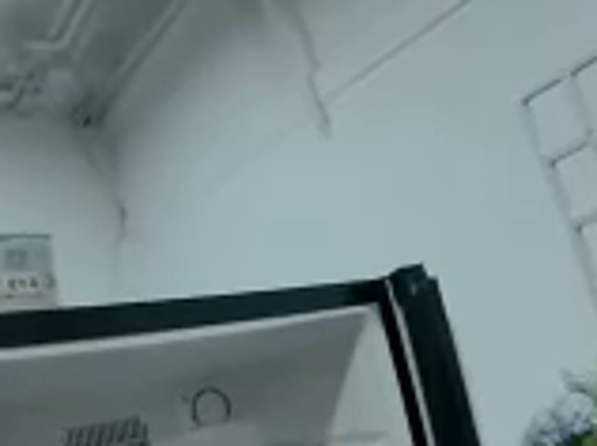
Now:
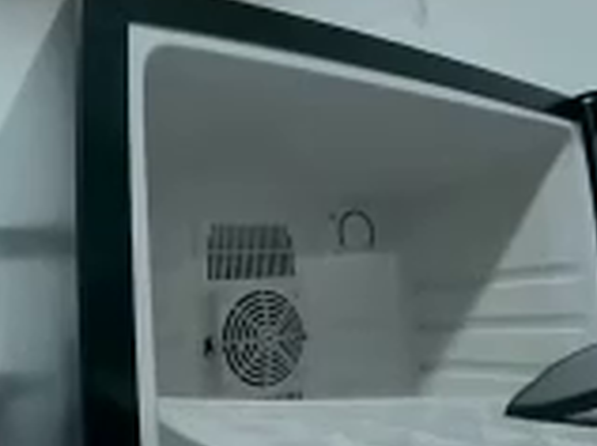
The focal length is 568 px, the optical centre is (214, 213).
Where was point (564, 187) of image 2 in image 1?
[369, 364]
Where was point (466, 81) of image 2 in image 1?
[232, 312]
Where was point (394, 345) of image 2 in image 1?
out of view
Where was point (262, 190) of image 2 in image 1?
[110, 392]
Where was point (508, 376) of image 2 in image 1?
out of view
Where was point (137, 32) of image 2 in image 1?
out of view
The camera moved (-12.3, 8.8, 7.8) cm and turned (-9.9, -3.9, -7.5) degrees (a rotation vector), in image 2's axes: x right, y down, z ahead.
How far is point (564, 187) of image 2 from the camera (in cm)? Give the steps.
Same point in image 1: (369, 364)
Lens distortion: too large to triangulate
Estimated depth ≈ 41.3 cm
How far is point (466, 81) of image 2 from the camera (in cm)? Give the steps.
Same point in image 1: (232, 312)
Lens distortion: too large to triangulate
Estimated depth ≈ 33.9 cm
